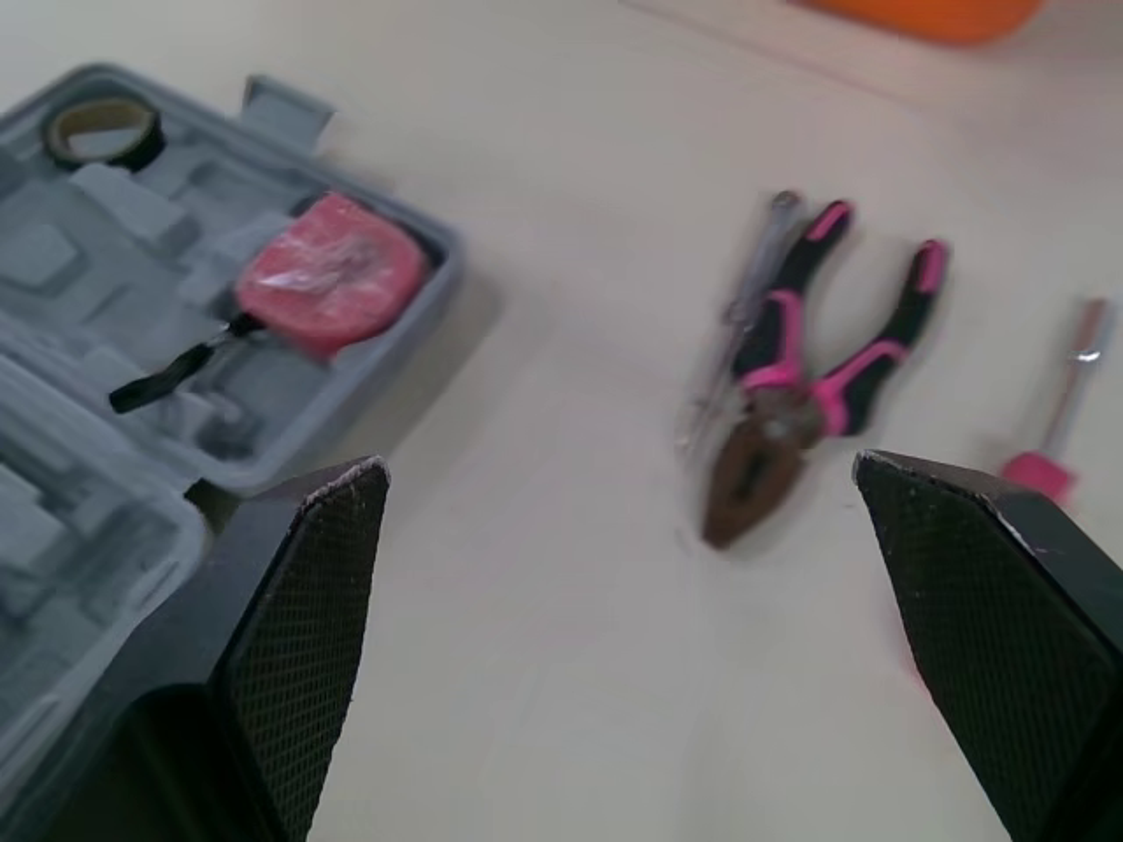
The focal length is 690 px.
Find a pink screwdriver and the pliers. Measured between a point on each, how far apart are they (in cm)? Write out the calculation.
Pink screwdriver: pixel (1036, 469), depth: about 20.9 cm
Pliers: pixel (793, 411), depth: about 22.0 cm
Difference across the image: about 7.4 cm
Depth difference = 22.0 - 20.9 = 1.1 cm
Distance = sqrt(difference across the image^2 + depth difference^2) = sqrt(7.4^2 + 1.1^2) = 7.5 cm
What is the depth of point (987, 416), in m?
0.232
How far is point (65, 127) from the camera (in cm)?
28.2
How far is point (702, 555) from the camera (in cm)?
21.2
